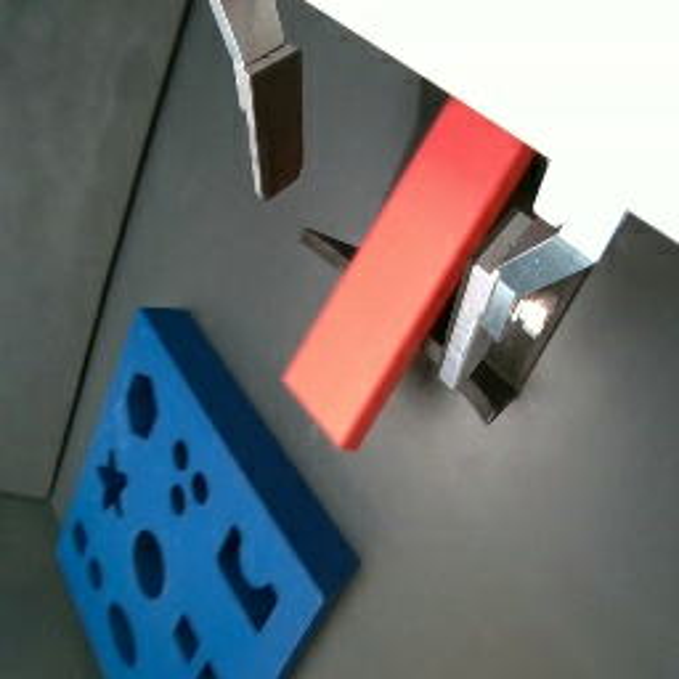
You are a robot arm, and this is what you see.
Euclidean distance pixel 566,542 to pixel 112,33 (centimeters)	45.7
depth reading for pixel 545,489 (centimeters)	23.2
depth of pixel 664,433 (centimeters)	20.4
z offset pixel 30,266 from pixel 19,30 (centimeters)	6.5
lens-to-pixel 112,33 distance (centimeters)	36.7
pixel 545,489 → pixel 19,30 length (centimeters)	48.3
